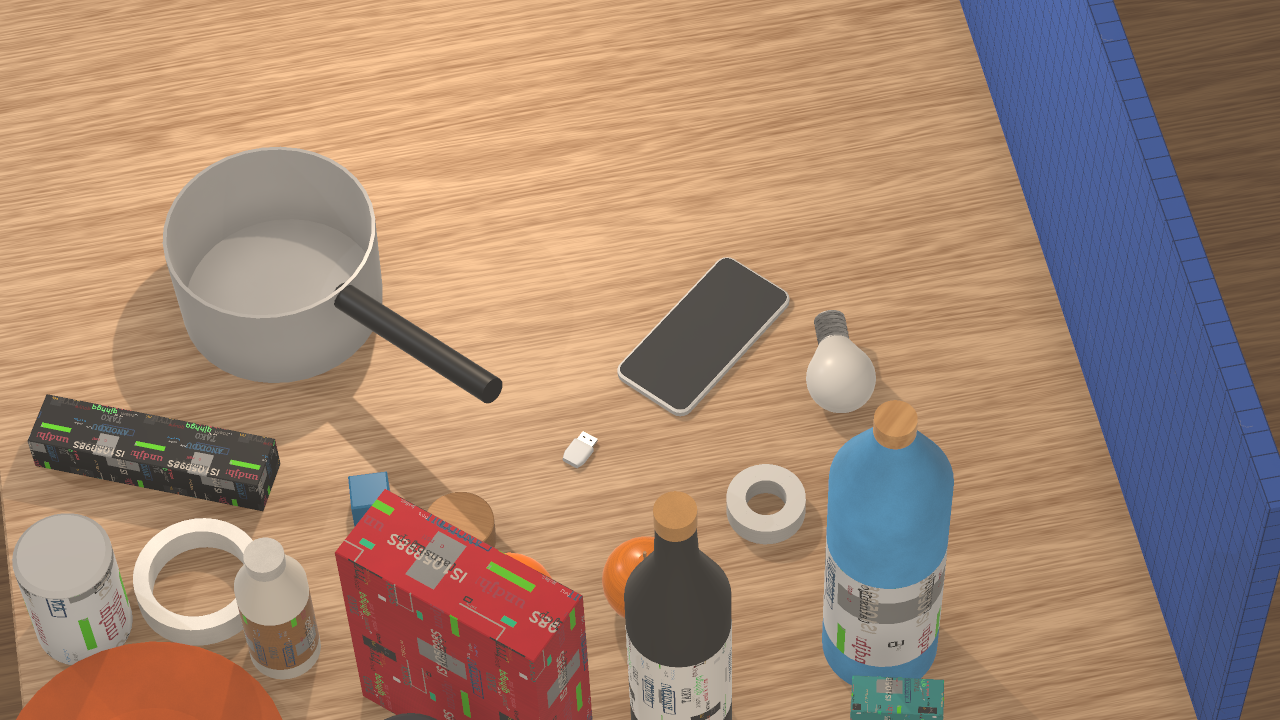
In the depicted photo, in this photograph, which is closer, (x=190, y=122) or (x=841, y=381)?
(x=841, y=381)

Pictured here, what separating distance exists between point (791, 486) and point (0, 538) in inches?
55.28

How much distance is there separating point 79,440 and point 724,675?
1.860 ft

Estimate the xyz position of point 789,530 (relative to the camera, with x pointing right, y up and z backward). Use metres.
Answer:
(0.116, -0.132, -2.555)

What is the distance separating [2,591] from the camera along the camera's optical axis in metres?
3.65

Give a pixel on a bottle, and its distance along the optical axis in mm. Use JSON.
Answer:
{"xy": [886, 549], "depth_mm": 2313}

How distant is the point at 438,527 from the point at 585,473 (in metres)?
0.29

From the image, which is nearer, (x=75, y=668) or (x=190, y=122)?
(x=75, y=668)

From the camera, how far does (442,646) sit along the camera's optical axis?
2336mm

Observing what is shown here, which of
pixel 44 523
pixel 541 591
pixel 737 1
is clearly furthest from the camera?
pixel 737 1

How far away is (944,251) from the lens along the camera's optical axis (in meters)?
2.71

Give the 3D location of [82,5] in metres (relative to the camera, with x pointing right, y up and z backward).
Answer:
(-0.489, 0.311, -2.888)

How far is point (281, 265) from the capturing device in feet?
8.92

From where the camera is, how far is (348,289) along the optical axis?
2.59 metres

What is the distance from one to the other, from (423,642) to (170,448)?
0.34 meters

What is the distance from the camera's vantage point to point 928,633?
2441mm

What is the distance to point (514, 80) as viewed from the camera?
2.83 meters

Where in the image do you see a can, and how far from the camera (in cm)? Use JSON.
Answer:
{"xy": [72, 587], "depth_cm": 242.8}

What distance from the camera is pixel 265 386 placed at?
265.7 cm
